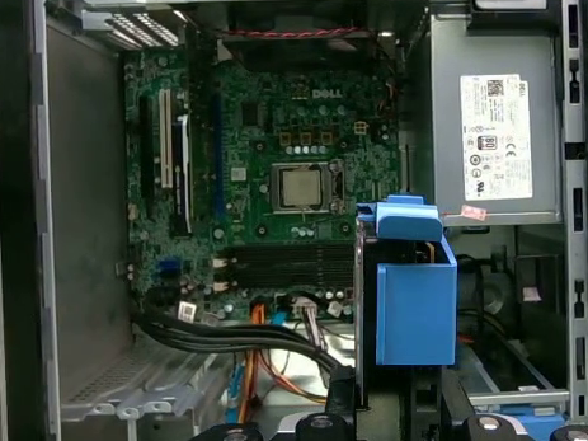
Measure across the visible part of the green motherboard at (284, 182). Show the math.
Actual size: about 24.3 cm
Edge pixels: (127, 185), (399, 180)
Size in pixels = sqrt((399 - 127)^2 + (185 - 180)^2) = 272 px
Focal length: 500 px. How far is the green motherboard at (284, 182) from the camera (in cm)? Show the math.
Depth = focal length * actual size / size in pixels = 500 * 24.3 / 272 = 44.7 cm
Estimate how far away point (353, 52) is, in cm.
35.5
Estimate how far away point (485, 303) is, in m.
0.47
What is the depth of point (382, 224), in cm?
12.3
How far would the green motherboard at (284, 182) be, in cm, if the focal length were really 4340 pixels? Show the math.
Depth = focal length * actual size / size in pixels = 4340 * 24.3 / 272 = 387.7 cm
